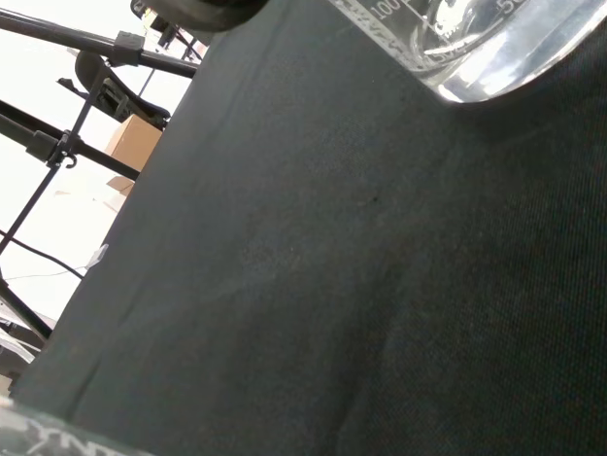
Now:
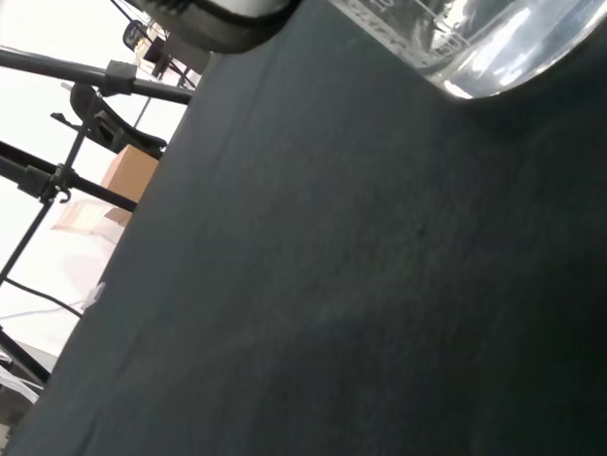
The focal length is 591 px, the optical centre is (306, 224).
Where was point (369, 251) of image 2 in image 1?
[334, 213]
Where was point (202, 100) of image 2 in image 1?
[206, 75]
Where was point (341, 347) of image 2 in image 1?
[305, 290]
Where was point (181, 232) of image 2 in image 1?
[180, 198]
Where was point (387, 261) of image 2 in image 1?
[347, 221]
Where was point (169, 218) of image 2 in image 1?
[170, 185]
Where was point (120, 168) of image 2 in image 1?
[124, 137]
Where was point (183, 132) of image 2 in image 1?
[186, 105]
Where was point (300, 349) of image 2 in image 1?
[274, 293]
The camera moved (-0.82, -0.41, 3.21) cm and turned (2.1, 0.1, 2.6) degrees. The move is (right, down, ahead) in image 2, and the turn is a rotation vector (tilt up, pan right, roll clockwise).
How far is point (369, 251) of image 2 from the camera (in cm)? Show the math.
Same point in image 1: (334, 213)
Lens distortion: small
Without the rotation = (334, 213) rotated by (-2.1, -0.1, -2.6) degrees = (333, 233)
Shift in x = 333 - 369 = -36 px
Pixels from centre = 333 - 306 = 27 px
Depth = (focal length * move right - pixels from centre * move ahead) / shift = (591 * (-0.82) - 27 * 3.21) / (-36) = (-484.62 - 86.67) / (-36) = -571.29 / (-36) = 15.9 cm
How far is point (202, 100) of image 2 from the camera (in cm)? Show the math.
Same point in image 1: (206, 75)
Lens distortion: small
Without the rotation = (206, 75) rotated by (-2.1, -0.1, -2.6) degrees = (200, 102)
Shift in x = 200 - 202 = -2 px, too small to triangulate
Estimated depth ~ 58.7 cm
